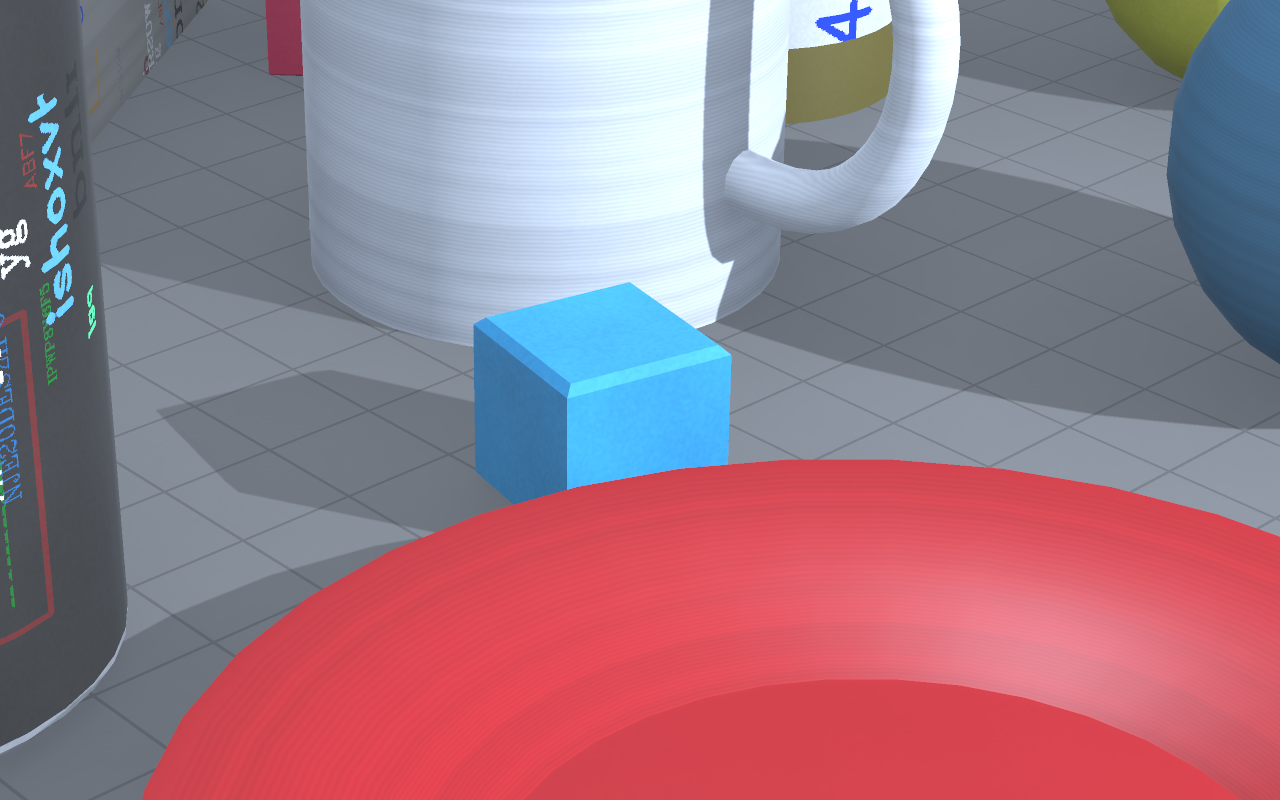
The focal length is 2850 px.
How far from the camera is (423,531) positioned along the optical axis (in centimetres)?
39.8

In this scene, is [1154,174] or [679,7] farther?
[1154,174]

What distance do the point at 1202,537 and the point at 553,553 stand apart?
0.08 m

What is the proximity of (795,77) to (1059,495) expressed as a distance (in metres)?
0.17

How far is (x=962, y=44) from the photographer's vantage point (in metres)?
0.58

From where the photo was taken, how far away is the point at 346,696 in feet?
1.11

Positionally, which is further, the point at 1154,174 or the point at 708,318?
the point at 1154,174

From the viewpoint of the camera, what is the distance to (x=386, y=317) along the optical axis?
0.46 meters

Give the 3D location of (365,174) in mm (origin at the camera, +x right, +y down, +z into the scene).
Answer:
(-43, -35, 447)

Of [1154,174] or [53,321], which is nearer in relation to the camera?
[53,321]

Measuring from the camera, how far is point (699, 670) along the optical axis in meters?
0.36

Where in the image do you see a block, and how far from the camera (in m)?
(595, 393), 0.383 m

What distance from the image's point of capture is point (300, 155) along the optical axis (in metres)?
0.52

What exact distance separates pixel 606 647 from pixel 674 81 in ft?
0.37

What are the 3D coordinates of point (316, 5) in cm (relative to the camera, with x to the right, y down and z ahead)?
(-5.1, -6.2, 44.5)

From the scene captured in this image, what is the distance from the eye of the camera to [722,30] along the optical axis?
1.432 ft

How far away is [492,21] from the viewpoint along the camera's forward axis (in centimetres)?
42.4

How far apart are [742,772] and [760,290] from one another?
0.14 meters
